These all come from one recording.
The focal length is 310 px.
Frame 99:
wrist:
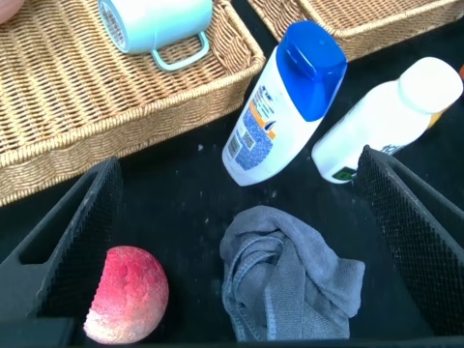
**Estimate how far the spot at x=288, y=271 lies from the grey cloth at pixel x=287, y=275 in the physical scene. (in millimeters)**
5 millimetres or so.

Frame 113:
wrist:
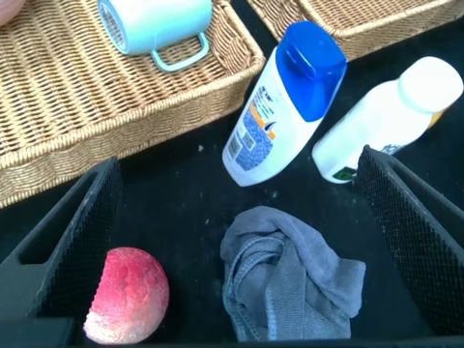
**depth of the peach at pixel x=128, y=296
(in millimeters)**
Maybe 195 millimetres.

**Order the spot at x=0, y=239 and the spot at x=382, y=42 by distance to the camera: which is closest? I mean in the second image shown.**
The spot at x=0, y=239 is the nearer one.

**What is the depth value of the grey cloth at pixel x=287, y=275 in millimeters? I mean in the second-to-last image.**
About 233 millimetres from the camera.

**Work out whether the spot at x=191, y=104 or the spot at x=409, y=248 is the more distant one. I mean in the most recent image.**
The more distant is the spot at x=191, y=104.

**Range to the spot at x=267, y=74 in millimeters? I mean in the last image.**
214 millimetres, roughly.

